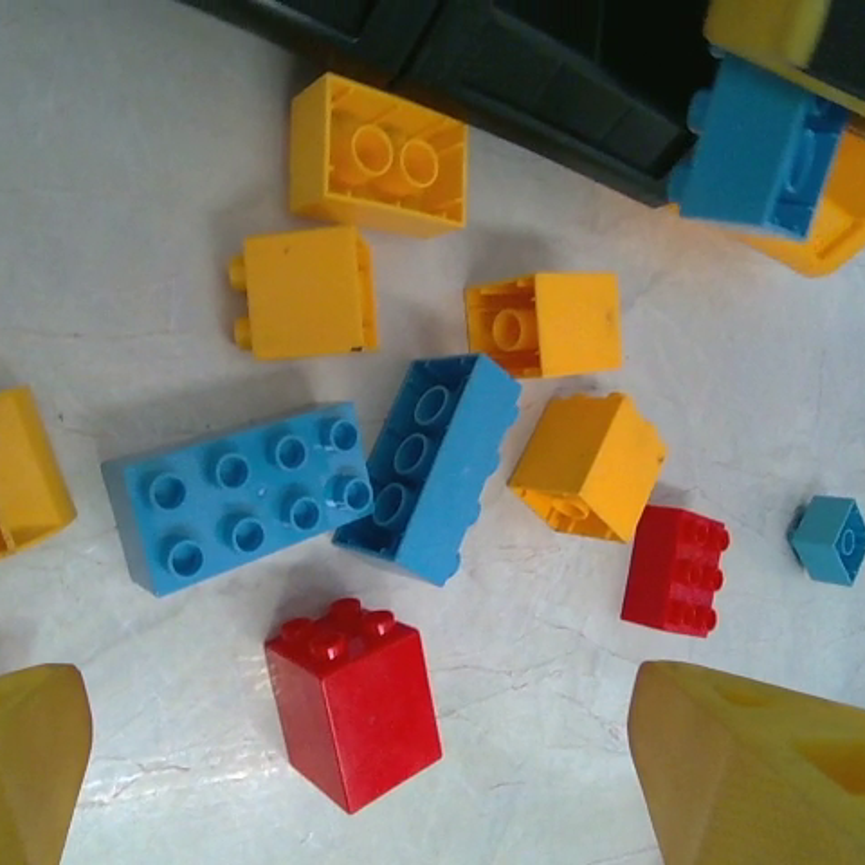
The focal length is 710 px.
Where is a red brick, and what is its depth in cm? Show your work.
Location: (354, 703)
Edges: (333, 605), (377, 798)
Span in pixels = sqrt((377 - 333)^2 + (798 - 605)^2) = 198 px
Real span: about 5.1 cm
Distance = focal length * real span / span in pixels = 710 * 5.1 / 198 = 18.3 cm
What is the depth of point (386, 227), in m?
0.205
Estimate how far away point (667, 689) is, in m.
0.083
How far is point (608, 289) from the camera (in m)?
0.228
